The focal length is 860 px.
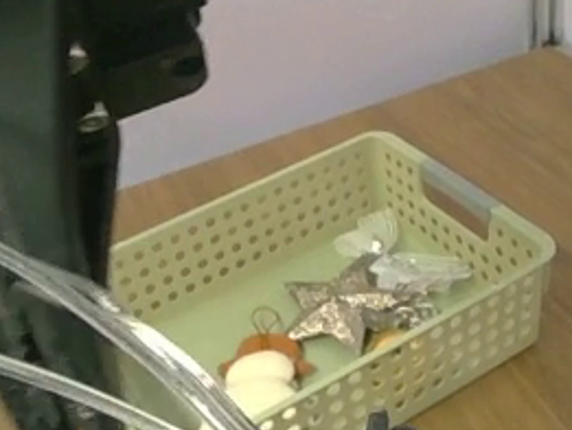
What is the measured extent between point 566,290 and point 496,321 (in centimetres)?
11.0

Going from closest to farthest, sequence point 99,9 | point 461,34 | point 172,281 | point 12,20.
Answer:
point 12,20, point 99,9, point 172,281, point 461,34

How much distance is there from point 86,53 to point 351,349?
1.559ft

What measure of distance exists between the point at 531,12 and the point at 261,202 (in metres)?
0.49

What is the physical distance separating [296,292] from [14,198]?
1.765 ft

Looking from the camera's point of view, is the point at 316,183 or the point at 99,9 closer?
the point at 99,9

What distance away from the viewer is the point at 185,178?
840mm

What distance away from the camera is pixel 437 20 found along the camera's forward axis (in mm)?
936

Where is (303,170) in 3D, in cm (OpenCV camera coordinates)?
(1.4, -3.5, 67.0)

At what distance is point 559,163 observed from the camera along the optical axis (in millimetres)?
760

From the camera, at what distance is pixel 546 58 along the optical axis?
924mm

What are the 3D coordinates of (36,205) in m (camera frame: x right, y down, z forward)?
(-0.038, -0.002, 0.130)

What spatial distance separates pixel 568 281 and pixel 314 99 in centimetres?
38.4

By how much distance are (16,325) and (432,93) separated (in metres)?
0.81

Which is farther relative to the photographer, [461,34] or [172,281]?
[461,34]

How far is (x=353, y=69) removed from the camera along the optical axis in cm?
92.9

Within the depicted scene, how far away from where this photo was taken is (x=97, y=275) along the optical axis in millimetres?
159

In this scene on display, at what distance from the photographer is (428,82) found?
97.7 centimetres

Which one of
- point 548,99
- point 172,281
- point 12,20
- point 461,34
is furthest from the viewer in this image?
point 461,34

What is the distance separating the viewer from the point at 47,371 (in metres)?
0.13

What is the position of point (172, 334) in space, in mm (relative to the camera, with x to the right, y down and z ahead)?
(-86, 90, 654)

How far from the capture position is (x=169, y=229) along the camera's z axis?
2.083 ft

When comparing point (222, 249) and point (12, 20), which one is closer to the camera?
point (12, 20)
